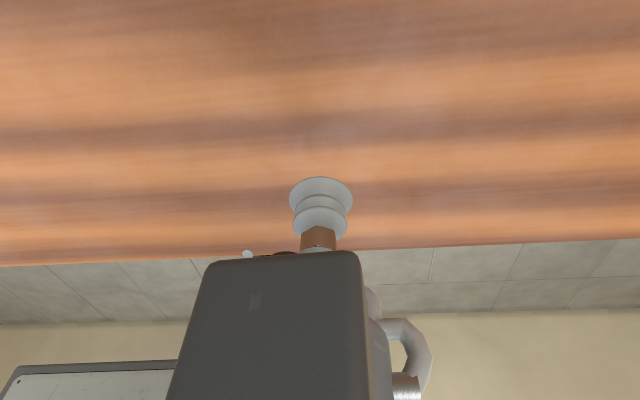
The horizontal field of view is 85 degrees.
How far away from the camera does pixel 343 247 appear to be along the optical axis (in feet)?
0.739

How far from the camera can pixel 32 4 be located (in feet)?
0.416

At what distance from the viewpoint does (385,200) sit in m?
0.193

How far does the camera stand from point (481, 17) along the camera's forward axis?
4.95 inches

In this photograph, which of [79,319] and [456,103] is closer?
[456,103]

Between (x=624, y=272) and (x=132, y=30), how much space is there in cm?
200.1

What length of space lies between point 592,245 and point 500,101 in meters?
1.613

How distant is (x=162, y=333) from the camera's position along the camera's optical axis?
1.913 m

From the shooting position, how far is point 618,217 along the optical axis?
0.198 m

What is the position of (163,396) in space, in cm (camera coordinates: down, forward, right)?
(17.9, 31.7, -14.3)

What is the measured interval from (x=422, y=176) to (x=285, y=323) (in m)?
0.140

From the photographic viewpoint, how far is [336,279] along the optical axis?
62mm

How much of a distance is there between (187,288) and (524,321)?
168.7 centimetres

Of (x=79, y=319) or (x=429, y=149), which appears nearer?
(x=429, y=149)

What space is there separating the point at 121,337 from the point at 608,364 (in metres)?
2.426

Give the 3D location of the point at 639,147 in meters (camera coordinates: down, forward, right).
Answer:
(-0.025, 0.164, 0.151)

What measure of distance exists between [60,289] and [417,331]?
217.5cm

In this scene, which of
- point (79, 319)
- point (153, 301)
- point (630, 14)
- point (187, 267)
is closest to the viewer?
point (630, 14)

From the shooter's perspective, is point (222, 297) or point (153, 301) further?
point (153, 301)

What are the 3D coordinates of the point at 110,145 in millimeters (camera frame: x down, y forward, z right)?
(-27, 172, -104)

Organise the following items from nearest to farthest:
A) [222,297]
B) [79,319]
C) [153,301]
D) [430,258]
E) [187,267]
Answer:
1. [222,297]
2. [430,258]
3. [187,267]
4. [153,301]
5. [79,319]

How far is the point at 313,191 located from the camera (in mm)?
127

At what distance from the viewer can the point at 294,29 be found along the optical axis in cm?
13.0
